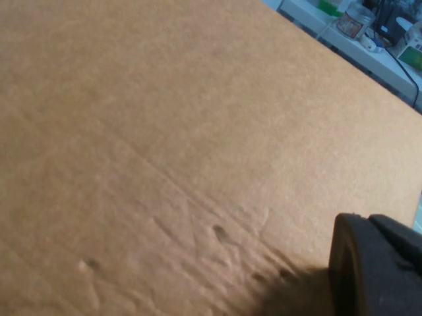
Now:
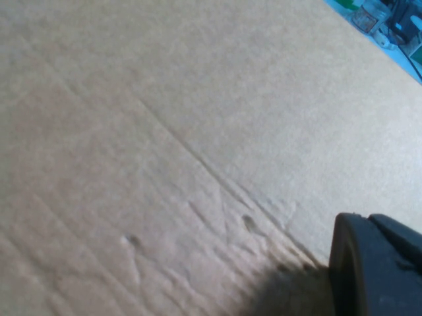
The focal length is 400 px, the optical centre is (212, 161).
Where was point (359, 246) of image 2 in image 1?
on the gripper
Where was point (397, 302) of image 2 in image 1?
on the gripper
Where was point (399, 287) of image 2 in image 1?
on the gripper
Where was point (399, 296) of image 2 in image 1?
on the gripper
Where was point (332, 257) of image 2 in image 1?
on the gripper
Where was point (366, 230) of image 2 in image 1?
on the gripper
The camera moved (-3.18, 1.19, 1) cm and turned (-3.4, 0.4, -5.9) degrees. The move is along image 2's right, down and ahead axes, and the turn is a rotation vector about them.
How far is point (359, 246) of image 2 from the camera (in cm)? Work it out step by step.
Same point in image 1: it moves with the camera, so can't triangulate
Estimated depth ≈ 9.4 cm
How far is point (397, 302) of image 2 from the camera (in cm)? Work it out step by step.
Same point in image 1: it moves with the camera, so can't triangulate
Estimated depth ≈ 7.4 cm
